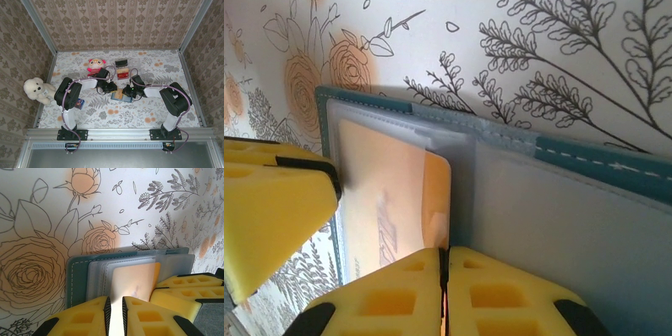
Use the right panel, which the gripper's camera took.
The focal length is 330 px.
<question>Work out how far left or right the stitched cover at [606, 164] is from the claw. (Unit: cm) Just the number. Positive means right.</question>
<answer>3.2</answer>
